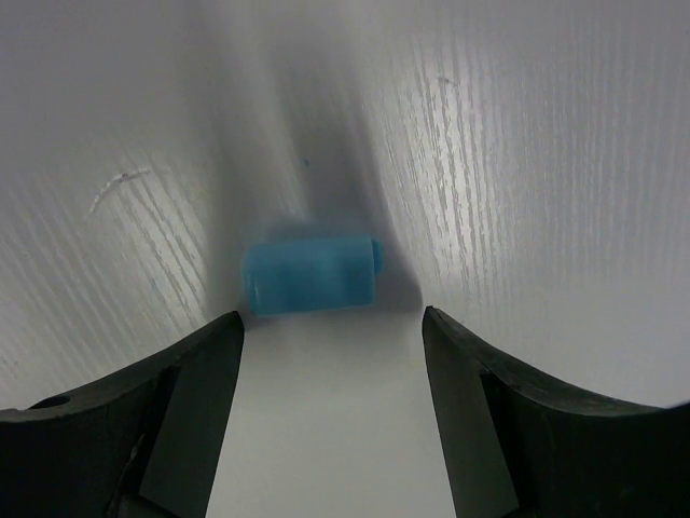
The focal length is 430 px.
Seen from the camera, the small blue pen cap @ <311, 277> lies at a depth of 13 centimetres.
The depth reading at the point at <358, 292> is 14 centimetres.
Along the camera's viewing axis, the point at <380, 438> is 19 centimetres out.
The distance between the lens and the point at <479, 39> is 12 centimetres.
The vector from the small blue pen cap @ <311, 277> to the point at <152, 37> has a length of 8 centimetres.
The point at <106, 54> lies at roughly 11 centimetres from the camera.
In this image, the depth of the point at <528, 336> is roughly 17 centimetres.
